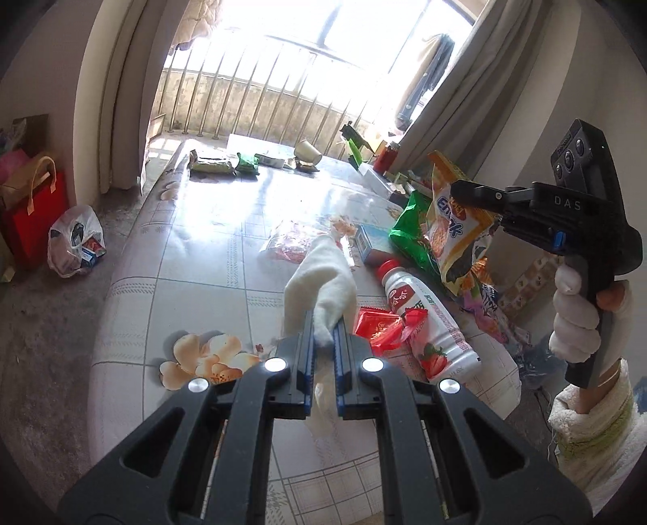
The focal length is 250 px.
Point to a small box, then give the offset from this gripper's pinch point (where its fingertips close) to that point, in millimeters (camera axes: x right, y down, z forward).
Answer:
[372, 242], offset (75, -58, 265)

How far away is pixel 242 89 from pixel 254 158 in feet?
5.560

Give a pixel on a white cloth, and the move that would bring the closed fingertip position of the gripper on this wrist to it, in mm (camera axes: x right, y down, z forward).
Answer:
[324,275], offset (-1, -26, -7)

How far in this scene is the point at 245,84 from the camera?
63.40 inches

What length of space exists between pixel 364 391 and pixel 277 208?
15.54 inches

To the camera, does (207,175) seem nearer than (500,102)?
Yes

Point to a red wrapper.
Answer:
(384, 327)

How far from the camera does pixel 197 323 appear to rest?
0.681ft

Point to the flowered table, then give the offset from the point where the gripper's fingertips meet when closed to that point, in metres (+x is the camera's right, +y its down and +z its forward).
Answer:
(194, 250), offset (-0.159, -0.042, 0.143)

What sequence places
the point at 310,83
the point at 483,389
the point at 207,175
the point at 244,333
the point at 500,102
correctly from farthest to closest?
the point at 310,83 > the point at 500,102 > the point at 207,175 > the point at 483,389 > the point at 244,333

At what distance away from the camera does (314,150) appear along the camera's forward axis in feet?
2.661

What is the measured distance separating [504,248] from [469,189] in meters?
1.735

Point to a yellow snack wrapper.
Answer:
(453,230)

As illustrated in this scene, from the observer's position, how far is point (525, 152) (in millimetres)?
981

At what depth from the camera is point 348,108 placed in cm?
194.7

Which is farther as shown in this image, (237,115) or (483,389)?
(237,115)

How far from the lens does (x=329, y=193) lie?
0.574 metres

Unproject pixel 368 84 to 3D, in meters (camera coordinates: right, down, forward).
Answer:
(0.383, -1.548, 1.822)

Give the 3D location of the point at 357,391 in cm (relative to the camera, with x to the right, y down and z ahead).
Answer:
(1.0, 4.1, 6.8)

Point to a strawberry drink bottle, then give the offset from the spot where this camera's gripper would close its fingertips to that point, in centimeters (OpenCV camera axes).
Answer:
(425, 323), offset (11.6, 4.2, 13.6)

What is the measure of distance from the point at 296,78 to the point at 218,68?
67.0cm

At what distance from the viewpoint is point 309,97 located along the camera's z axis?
5.982 feet

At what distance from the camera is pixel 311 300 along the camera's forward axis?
0.405 ft
